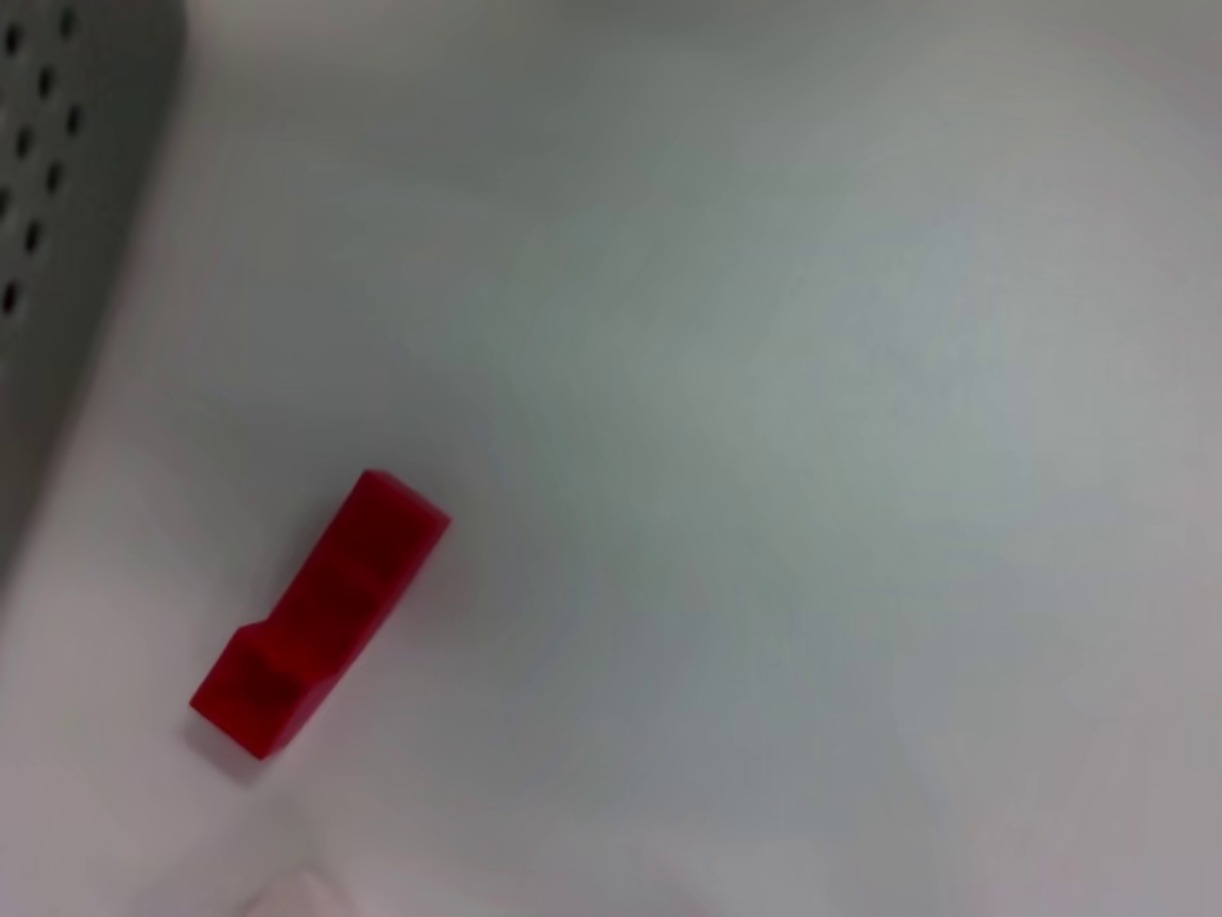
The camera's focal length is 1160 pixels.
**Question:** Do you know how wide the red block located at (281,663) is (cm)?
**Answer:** 1.6 centimeters

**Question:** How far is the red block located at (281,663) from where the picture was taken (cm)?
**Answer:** 18.8 centimeters

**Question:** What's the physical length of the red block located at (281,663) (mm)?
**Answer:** 49 millimeters

